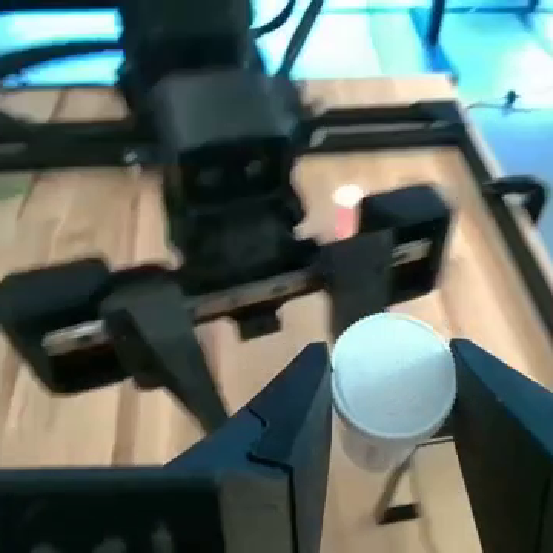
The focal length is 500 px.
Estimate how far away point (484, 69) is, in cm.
246.6
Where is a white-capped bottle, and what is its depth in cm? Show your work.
Location: (389, 377)
Edge pixels: (373, 315), (414, 443)
Size in pixels = sqrt((414 - 373)**2 + (443 - 315)**2) = 134 px
Physical size ~ 2.6 cm
Distance from the camera = focal length * physical size / size in pixels = 500 * 2.6 / 134 = 9.7 cm
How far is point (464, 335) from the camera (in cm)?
49.3
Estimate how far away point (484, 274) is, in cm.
54.3
